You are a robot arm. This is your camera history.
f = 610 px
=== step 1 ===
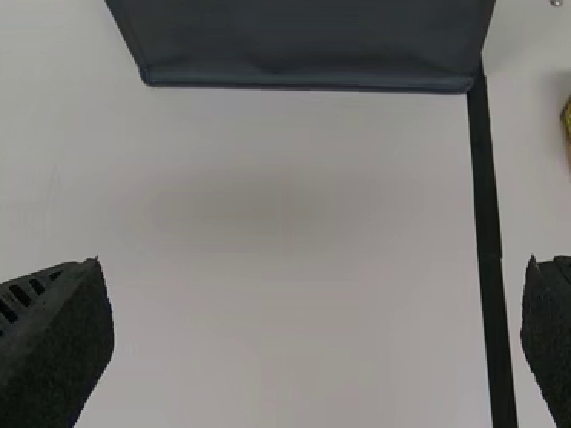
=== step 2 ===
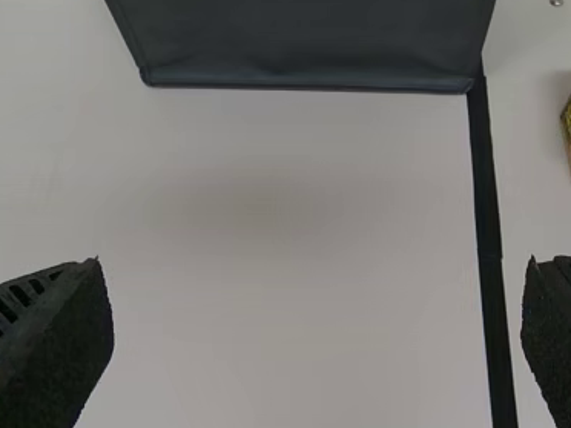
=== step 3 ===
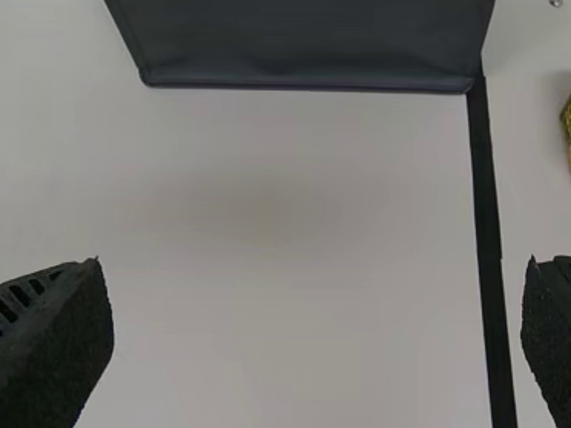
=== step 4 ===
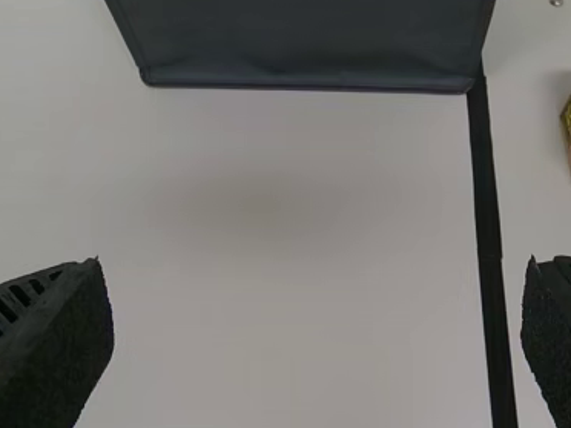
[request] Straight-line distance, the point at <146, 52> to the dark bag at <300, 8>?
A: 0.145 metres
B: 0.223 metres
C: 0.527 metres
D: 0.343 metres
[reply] A
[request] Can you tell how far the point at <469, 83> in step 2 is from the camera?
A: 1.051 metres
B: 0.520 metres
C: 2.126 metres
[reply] B
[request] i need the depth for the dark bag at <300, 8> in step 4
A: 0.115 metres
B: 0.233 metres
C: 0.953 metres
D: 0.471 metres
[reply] D
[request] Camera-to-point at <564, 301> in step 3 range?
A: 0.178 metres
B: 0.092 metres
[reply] B
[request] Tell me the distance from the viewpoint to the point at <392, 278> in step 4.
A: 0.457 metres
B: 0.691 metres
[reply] A
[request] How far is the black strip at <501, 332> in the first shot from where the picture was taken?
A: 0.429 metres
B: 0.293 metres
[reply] A
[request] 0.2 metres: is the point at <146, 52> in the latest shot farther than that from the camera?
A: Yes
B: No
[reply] A
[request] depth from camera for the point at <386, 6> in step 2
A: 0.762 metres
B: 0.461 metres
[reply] B
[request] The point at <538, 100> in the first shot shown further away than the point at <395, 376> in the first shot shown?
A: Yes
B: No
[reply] A
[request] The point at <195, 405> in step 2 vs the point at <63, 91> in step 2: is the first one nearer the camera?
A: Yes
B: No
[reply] A
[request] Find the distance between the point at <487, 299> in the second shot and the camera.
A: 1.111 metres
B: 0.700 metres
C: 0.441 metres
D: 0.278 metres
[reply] C
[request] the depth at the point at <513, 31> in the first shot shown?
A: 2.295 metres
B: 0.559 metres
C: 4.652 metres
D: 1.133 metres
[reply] B
